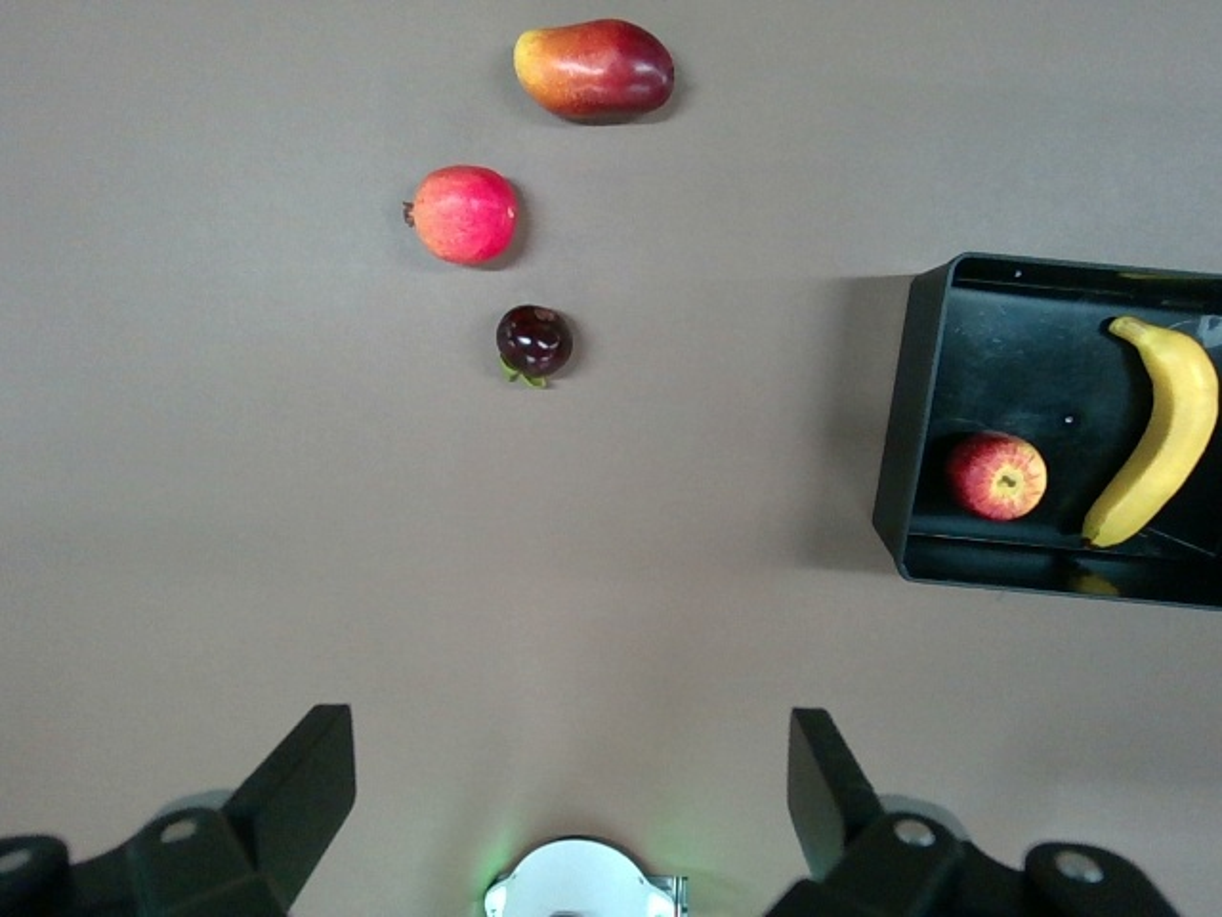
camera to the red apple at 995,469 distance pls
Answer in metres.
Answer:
0.573 metres
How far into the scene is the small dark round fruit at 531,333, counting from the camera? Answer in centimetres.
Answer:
58.2 centimetres
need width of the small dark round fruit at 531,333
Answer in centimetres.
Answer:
6.0 centimetres
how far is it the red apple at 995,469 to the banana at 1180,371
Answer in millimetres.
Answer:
169 millimetres
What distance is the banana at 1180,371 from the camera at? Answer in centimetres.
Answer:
57.8 centimetres
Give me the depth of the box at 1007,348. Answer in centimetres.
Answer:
61.6 centimetres
